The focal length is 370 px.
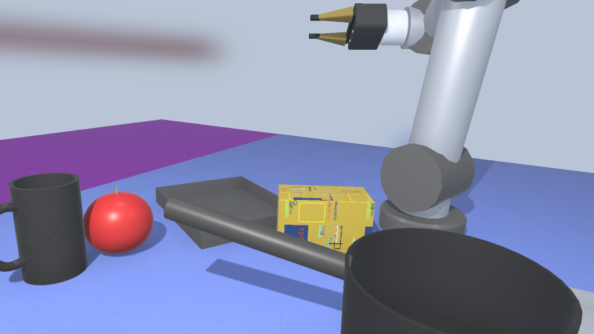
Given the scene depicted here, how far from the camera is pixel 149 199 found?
696 mm

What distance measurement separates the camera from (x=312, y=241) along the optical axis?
50.8 centimetres

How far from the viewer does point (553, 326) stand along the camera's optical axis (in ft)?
0.962

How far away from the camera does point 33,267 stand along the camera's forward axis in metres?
0.410

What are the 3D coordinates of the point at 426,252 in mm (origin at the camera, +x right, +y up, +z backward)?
(133, -87, -384)

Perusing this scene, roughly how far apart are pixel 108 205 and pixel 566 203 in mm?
869

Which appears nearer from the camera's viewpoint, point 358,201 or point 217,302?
point 217,302

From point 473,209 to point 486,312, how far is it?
0.405m

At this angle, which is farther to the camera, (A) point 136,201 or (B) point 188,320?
(A) point 136,201

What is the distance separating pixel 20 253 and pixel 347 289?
1.195 ft

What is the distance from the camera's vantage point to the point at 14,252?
482 mm

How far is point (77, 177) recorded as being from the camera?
0.435m

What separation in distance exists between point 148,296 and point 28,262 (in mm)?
137

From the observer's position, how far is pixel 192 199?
0.699 metres

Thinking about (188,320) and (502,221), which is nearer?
(188,320)

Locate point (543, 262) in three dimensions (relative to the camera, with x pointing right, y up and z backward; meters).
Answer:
(0.349, -0.134, -0.529)

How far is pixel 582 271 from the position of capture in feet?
1.668
